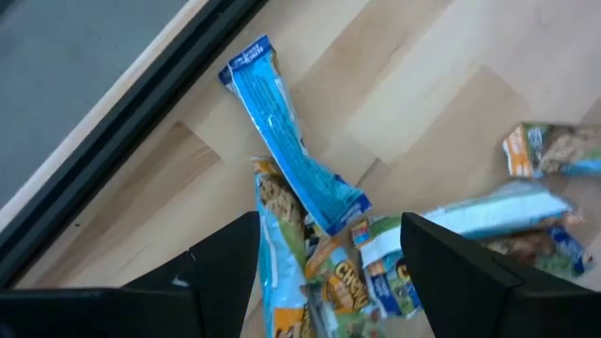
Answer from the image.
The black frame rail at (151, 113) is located 14.7 cm from the end effector's fingertips.
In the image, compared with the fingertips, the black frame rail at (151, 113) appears higher.
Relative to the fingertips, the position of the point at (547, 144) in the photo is higher.
